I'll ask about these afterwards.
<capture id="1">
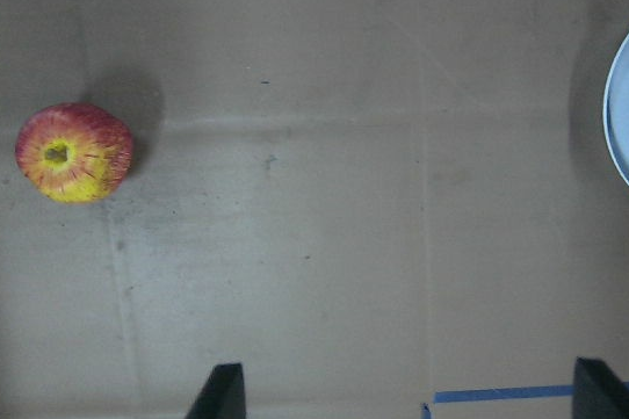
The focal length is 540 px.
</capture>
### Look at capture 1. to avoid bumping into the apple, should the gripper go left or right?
Right

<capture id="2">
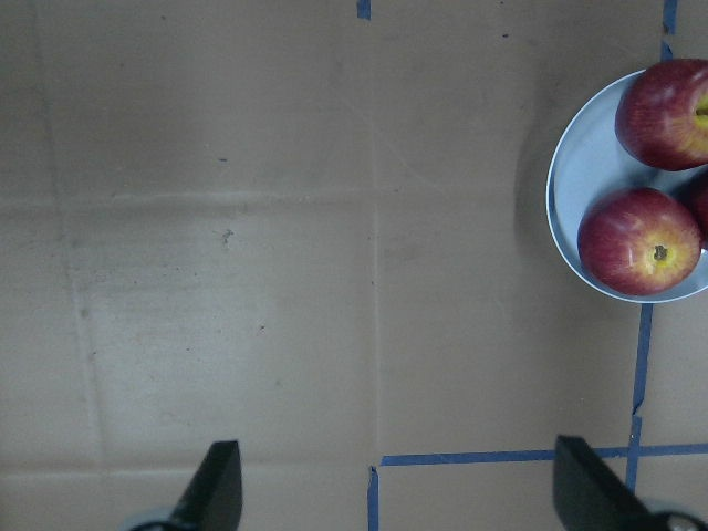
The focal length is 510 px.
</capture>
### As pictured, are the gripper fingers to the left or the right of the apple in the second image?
Left

